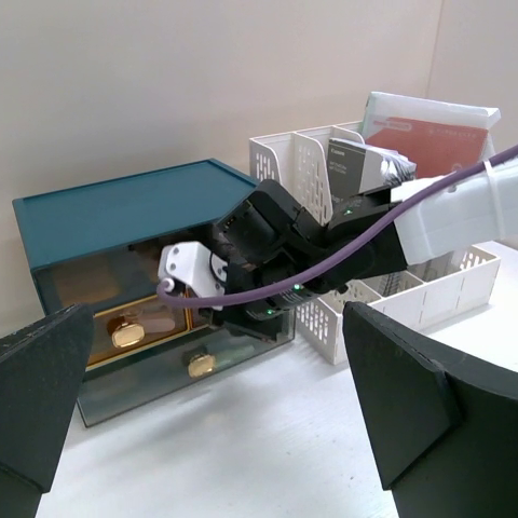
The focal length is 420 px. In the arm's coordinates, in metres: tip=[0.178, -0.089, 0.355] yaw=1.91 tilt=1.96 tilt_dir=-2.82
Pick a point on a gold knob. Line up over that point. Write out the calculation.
Gold knob: pixel (202, 364)
Where the gripper would land: below the picture
Error right in the picture ≈ -0.052 m
Error up in the picture ≈ 0.322 m
Picture right, in the arm's axes = (cos(yaw), sin(yaw)) = (cos(1.91), sin(1.91)) = (-0.333, 0.943)
Picture up, in the arm's axes = (-sin(yaw), cos(yaw)) = (-0.943, -0.333)
Move = error right × picture right + error up × picture up = -0.052 × (-0.333, 0.943) + 0.322 × (-0.943, -0.333) = (-0.286, -0.156) m
Target = tip + move = (0.178, -0.089) + (-0.286, -0.156) = (-0.108, -0.245) m
Length of the move = √((-0.286)² + (-0.156)²) = 0.326 m
Lined up already (within 0.02 m)? 0.326 ≥ 0.02, so no
